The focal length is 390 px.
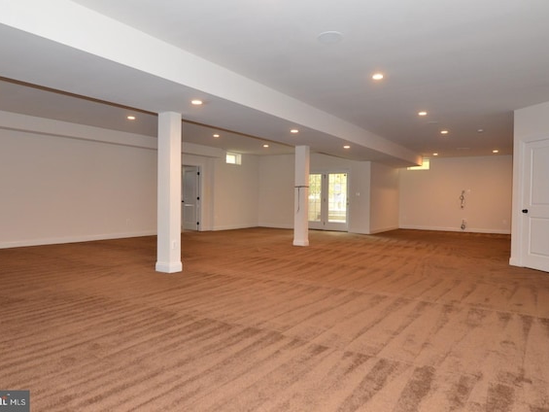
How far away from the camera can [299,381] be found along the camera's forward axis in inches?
95.6

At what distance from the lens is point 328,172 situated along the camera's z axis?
13.5 metres

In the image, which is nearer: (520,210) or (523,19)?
(523,19)

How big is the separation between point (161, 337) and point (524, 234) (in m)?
6.30

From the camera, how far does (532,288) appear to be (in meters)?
5.10

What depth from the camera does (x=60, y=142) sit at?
8.97 m

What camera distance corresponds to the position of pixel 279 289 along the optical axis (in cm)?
488

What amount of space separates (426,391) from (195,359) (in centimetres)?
152

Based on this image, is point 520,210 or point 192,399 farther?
point 520,210

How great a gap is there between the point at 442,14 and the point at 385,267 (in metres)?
4.07

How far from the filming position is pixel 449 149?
11740 millimetres

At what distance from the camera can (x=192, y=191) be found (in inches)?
504

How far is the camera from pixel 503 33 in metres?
3.82

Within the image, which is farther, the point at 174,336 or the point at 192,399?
the point at 174,336

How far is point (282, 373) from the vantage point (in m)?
2.53

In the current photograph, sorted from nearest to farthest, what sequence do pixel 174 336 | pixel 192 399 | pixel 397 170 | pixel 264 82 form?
pixel 192 399, pixel 174 336, pixel 264 82, pixel 397 170

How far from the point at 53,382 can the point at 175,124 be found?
4.19 m

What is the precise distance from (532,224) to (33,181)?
9.82 m

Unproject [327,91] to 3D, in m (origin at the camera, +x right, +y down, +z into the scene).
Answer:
(0.81, -1.74, 5.95)

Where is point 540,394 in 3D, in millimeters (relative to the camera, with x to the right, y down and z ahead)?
(1571, 1109, 2311)

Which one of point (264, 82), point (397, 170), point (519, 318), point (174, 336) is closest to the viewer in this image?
point (174, 336)

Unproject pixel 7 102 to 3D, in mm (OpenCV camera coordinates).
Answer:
(-4714, -1826, 6897)

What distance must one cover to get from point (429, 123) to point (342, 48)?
4662mm
